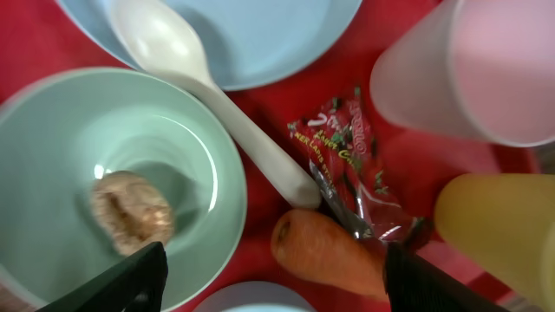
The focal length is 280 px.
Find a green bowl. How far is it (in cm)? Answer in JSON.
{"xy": [101, 120], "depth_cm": 15.8}
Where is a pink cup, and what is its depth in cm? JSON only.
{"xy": [463, 79], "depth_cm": 11.1}
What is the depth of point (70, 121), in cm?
14.5
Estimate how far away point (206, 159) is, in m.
0.181
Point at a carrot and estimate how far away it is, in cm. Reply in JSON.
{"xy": [316, 251], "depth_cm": 15.7}
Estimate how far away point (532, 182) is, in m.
0.144
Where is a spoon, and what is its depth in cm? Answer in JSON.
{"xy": [159, 38], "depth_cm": 13.9}
